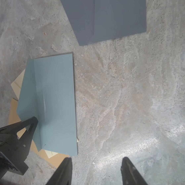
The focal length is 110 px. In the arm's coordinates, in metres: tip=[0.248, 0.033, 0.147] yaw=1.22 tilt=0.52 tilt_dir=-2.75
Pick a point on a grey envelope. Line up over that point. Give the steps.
Grey envelope: pixel (110, 16)
Where the gripper would land: (120, 119)
Offset right in the picture ≈ -0.025 m
Offset up in the picture ≈ 0.184 m
Picture right, in the arm's axes = (cos(yaw), sin(yaw)) = (cos(1.22), sin(1.22)) = (0.344, 0.939)
Picture up, in the arm's axes = (-sin(yaw), cos(yaw)) = (-0.939, 0.344)
Move = offset right * picture right + offset up * picture up = -0.025 * (0.344, 0.939) + 0.184 * (-0.939, 0.344) = (-0.181, 0.040) m
New position = tip + move = (0.248, 0.033) + (-0.181, 0.040) = (0.067, 0.073) m
Distance to move = sqrt((-0.181)^2 + 0.040^2) = 0.185 m
Lined up before the move (within 0.02 m)? 0.185 >= 0.02, so no
